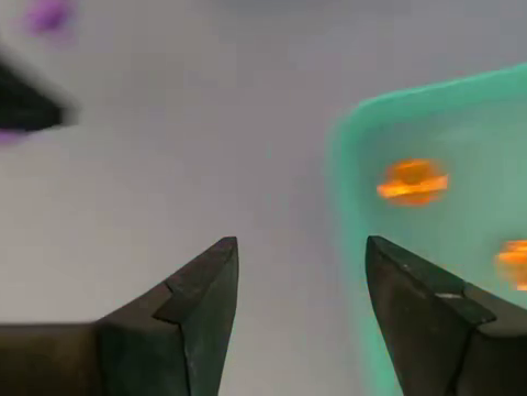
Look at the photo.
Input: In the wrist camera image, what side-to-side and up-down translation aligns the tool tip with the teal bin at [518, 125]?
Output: 9.8 cm right, then 3.1 cm up
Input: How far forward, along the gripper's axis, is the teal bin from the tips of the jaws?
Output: 6.1 cm
